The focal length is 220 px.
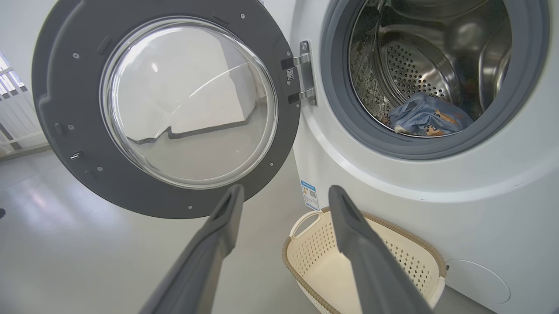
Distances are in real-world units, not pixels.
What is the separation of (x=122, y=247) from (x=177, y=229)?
19.6cm

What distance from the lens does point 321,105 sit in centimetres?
47.6

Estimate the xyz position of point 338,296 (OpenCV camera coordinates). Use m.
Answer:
(0.130, 0.310, 0.469)

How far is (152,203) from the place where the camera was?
1.255ft

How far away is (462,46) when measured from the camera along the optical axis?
49.0 cm

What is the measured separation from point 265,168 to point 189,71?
0.24m

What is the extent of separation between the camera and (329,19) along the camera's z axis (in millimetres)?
361

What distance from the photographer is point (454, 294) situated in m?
0.41

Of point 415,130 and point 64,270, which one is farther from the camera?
point 64,270

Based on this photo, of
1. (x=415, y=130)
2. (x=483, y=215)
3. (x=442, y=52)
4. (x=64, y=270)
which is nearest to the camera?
(x=483, y=215)

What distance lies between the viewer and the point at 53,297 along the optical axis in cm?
58.4

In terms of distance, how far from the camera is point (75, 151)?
30.8 centimetres

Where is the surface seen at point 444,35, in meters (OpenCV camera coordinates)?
(0.405, -0.300, 0.504)

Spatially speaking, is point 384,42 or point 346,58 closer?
point 346,58

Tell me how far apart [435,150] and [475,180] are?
6.7 cm

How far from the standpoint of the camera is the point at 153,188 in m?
0.38

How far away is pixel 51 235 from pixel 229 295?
3.055ft

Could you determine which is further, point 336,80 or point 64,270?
point 64,270

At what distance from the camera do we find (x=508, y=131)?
0.25 meters

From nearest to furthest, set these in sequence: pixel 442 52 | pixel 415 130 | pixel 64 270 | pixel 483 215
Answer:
pixel 483 215, pixel 415 130, pixel 442 52, pixel 64 270

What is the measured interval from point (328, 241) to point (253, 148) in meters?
0.32

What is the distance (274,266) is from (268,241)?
0.09 m

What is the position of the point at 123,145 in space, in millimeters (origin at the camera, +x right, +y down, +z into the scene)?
(-247, -19, 330)
